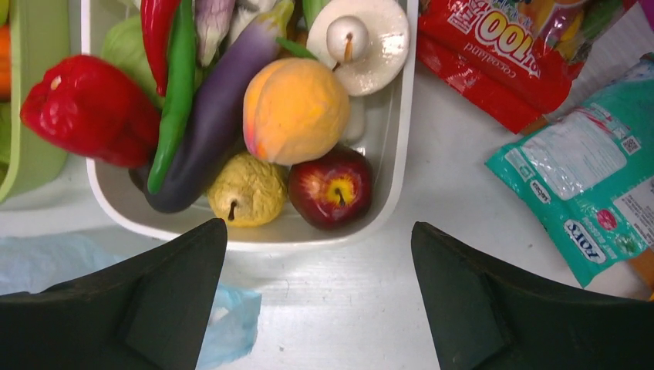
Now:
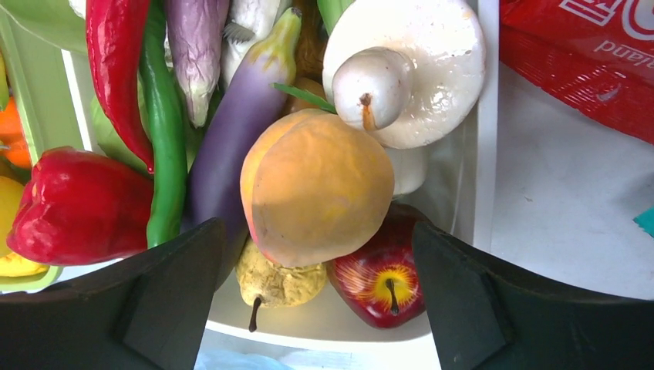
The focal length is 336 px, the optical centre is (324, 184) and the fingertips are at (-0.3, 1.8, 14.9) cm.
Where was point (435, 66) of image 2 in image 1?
[381, 41]
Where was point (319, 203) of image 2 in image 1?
[309, 102]
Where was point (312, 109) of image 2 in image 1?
[301, 57]
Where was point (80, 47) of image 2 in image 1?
out of view
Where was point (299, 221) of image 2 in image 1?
[294, 113]
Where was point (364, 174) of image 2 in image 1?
[337, 93]
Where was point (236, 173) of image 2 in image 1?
[237, 96]
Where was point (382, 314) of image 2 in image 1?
[330, 213]
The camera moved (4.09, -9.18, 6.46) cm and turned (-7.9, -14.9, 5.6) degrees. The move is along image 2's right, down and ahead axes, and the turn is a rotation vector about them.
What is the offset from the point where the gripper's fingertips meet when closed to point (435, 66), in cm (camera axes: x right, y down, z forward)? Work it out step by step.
Same point in image 1: (381, 41)
Lens distortion: small
Corrected for the turn = (381, 41) rotated by (7.9, 14.9, -5.6) degrees = (466, -43)
Parallax in y = -43 - 66 = -109 px
Pixels from centre = -43 - 184 = -227 px
Depth = (focal length * move down - pixels from centre * move ahead) / parallax = (336 * (-9.18) - (-227) * 6.46) / (-109) = (-3084.48 - (-1466.42)) / (-109) = -1618.06 / (-109) = 14.8 cm
Right of the camera = (x - centre x) * depth / focal length = (435 - 324) * 14.8 / 336 = 4.9 cm
Down from the camera = (y - centre y) * depth / focal length = (66 - 184) * 14.8 / 336 = -5.2 cm
Offset = (right, down, depth) - fingertips = (4.9, -5.2, 14.8) - (-0.3, 1.8, 14.9) = (5.2, -7.0, -0.1) cm
Between the fingers? no
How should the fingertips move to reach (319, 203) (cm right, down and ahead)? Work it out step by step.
Same point in image 1: (309, 102)
Lens distortion: small
Corrected for the turn = (309, 102) rotated by (7.9, 14.9, -5.6) degrees = (388, 46)
Parallax in y = 46 - 203 = -157 px
Pixels from centre = 46 - 184 = -138 px
Depth = (focal length * move down - pixels from centre * move ahead) / parallax = (336 * (-9.18) - (-138) * 6.46) / (-157) = (-3084.48 - (-891.48)) / (-157) = -2193 / (-157) = 14.0 cm
Right of the camera = (x - centre x) * depth / focal length = (319 - 324) * 14.0 / 336 = -0.2 cm
Down from the camera = (y - centre y) * depth / focal length = (203 - 184) * 14.0 / 336 = 0.8 cm
Offset = (right, down, depth) - fingertips = (-0.2, 0.8, 14.0) - (-0.3, 1.8, 14.9) = (0.1, -1.0, -0.9) cm
Between the fingers? maybe
